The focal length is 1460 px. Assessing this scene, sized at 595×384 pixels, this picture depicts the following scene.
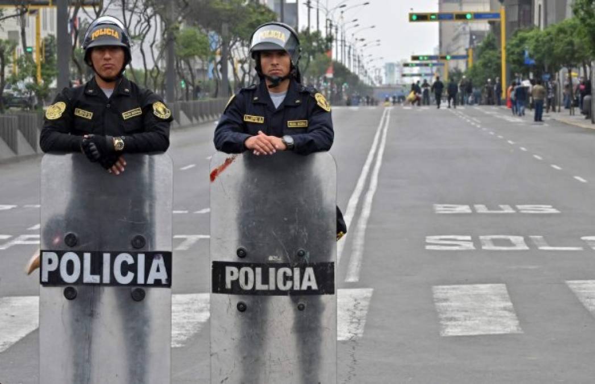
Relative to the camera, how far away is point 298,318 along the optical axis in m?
6.65

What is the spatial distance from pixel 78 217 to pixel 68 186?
0.14m

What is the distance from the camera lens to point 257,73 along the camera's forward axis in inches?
277

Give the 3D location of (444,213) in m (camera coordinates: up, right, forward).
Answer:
(-0.30, 2.04, 20.30)

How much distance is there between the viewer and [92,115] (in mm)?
6848

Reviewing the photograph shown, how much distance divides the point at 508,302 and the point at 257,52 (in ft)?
17.9

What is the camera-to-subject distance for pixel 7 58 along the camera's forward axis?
43.1m

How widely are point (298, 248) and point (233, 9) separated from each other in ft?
234

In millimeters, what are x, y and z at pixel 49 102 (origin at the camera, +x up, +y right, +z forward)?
(4697, -13075, 77125)

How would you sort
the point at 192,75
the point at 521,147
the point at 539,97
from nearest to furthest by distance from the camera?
the point at 521,147 → the point at 539,97 → the point at 192,75

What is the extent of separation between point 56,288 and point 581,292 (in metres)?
6.67

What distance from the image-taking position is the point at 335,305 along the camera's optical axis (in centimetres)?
666

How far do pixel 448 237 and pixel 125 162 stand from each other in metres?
10.9

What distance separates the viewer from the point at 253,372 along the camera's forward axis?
670cm

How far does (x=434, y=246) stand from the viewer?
1617 cm

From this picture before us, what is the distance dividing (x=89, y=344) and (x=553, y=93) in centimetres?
6940

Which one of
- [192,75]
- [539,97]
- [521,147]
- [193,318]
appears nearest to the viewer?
[193,318]

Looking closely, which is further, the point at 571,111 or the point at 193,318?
the point at 571,111

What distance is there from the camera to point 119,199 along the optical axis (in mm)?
6602

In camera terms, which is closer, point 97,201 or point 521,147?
point 97,201

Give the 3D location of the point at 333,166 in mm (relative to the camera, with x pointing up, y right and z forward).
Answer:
(112, 161, 6578)

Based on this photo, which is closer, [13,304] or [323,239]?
[323,239]

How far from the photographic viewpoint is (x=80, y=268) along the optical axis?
663 cm
